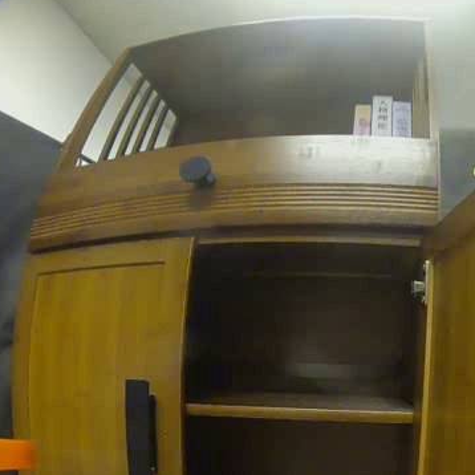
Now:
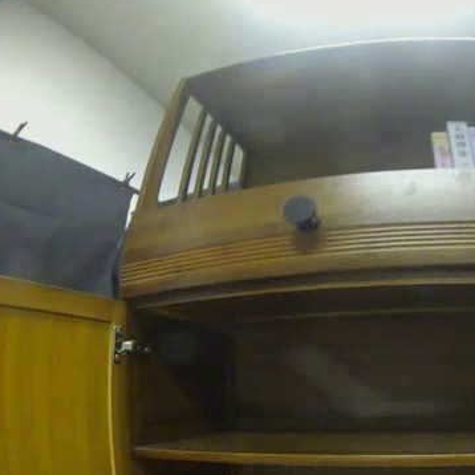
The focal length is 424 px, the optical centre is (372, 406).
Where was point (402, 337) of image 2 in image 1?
[301, 301]
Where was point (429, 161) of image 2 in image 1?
[346, 130]
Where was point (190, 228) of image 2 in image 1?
[99, 185]
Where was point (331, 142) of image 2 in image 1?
[262, 110]
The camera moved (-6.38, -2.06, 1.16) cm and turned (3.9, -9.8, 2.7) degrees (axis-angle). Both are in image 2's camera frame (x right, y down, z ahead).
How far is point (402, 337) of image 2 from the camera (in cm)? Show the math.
Match in image 1: (301, 301)
Lens distortion: too large to triangulate
Depth: about 78.2 cm
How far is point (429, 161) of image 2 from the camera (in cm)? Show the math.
Match in image 1: (346, 130)
Lens distortion: too large to triangulate
Depth: about 81.5 cm
